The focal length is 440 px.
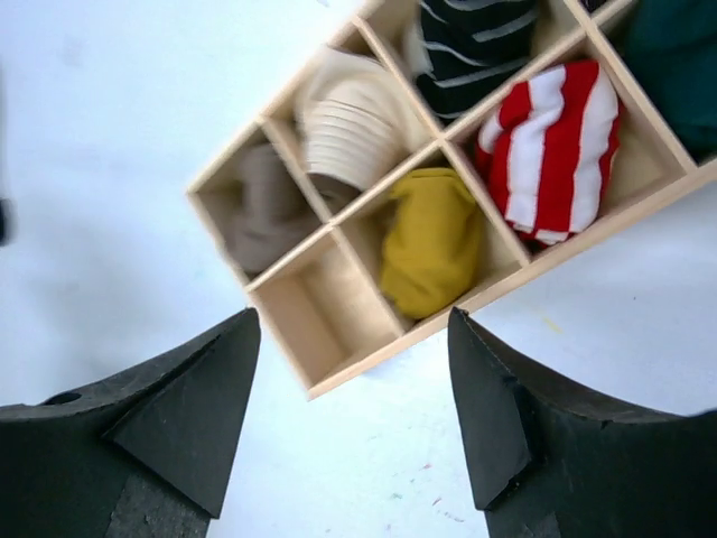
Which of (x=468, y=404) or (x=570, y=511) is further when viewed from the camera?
(x=468, y=404)

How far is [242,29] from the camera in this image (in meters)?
0.299

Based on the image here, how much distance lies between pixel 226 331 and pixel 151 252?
0.298 metres

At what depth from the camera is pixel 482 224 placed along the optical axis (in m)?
0.243

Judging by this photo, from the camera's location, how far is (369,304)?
301 mm

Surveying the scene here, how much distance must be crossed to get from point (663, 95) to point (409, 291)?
0.466 feet

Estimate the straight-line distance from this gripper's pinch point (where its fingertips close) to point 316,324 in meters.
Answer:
0.162

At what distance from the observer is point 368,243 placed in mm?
254

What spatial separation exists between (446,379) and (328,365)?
78 mm

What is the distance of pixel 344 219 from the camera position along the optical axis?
23.9 cm

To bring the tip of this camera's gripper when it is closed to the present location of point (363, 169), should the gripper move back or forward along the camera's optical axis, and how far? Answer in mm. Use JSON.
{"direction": "forward", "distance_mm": 82}

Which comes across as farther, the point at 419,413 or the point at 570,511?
the point at 419,413

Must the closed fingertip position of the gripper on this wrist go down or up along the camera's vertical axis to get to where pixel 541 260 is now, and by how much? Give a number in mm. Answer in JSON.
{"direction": "up", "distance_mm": 21}

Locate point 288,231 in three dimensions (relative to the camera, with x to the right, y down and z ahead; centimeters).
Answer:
(-4.7, -2.1, 26.1)

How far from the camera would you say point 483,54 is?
205mm

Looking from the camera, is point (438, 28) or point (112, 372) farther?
point (112, 372)

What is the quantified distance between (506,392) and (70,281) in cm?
47.3

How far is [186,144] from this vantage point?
0.338 m

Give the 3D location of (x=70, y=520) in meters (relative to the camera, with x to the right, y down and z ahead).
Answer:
(-0.042, 0.036, 0.061)

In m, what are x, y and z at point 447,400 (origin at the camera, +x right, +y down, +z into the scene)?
(0.053, 0.089, 0.294)

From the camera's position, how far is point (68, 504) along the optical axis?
0.198 ft

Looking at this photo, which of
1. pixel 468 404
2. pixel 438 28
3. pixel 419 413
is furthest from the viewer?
pixel 419 413

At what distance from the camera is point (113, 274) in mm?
402

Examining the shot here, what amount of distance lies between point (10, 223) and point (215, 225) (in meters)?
0.325

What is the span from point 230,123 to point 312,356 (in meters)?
0.177

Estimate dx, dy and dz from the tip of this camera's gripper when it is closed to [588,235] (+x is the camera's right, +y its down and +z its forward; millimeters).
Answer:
(103, -32, 45)

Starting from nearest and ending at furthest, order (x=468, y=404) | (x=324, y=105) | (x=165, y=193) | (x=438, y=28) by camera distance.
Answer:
(x=468, y=404) → (x=438, y=28) → (x=324, y=105) → (x=165, y=193)
